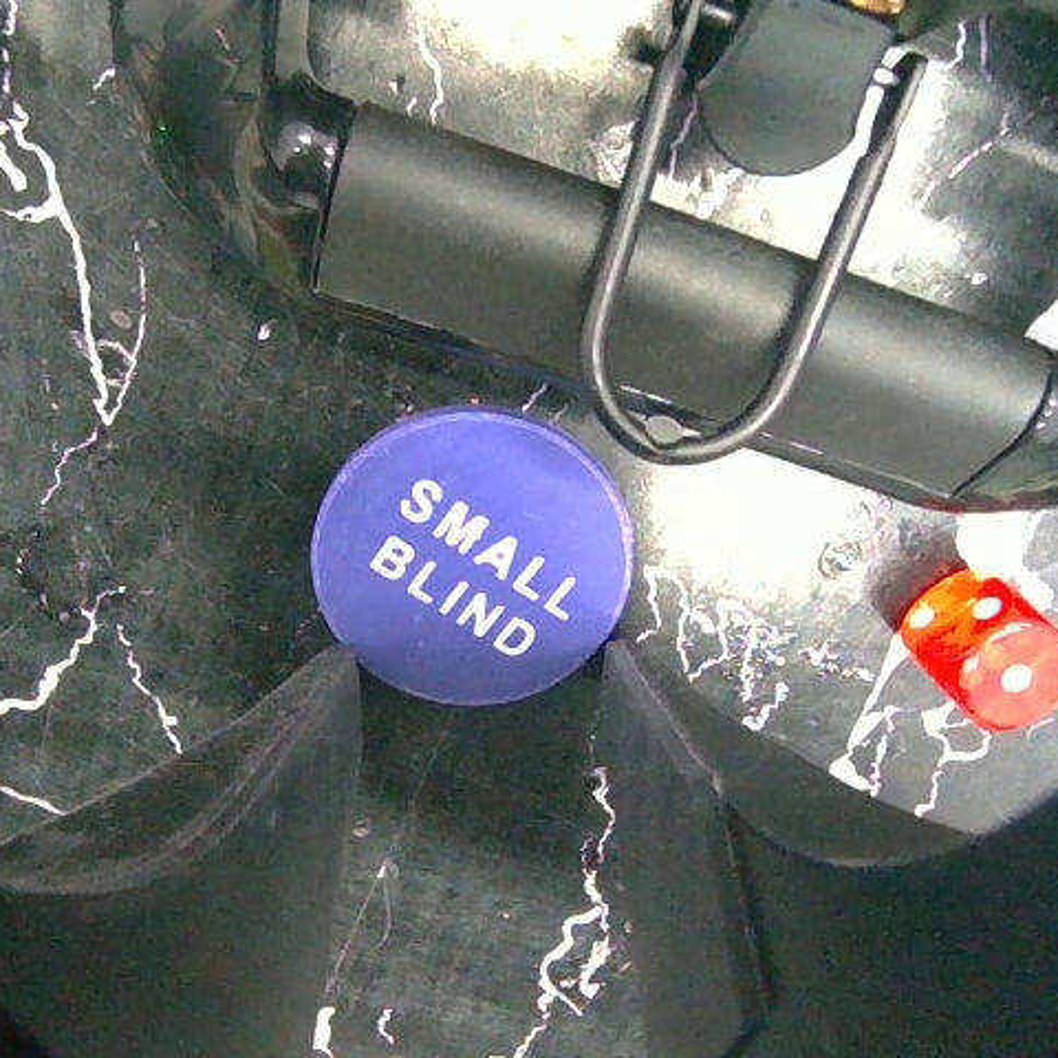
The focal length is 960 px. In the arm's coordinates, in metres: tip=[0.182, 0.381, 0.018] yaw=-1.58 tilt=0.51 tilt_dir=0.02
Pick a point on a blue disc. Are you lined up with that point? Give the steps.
Blue disc: pixel (474, 530)
Spot straight below the gripper: (443, 652)
Error right in the picture ≈ 0.006 m
Error up in the picture ≈ 0.025 m
Picture right, in the arm's axes = (cos(yaw), sin(yaw)) = (cos(-1.58), sin(-1.58)) = (-0.009, -1.000)
Picture up, in the arm's axes = (-sin(yaw), cos(yaw)) = (1.000, -0.009)
Move = error right × picture right + error up × picture up = 0.006 × (-0.009, -1.000) + 0.025 × (1.000, -0.009) = (0.025, -0.006) m
Target = tip + move = (0.182, 0.381) + (0.025, -0.006) = (0.207, 0.375) m
Length of the move = √(0.025² + (-0.006)²) = 0.026 m
Lined up (within 0.02 m)? 0.026 ≥ 0.02, so no
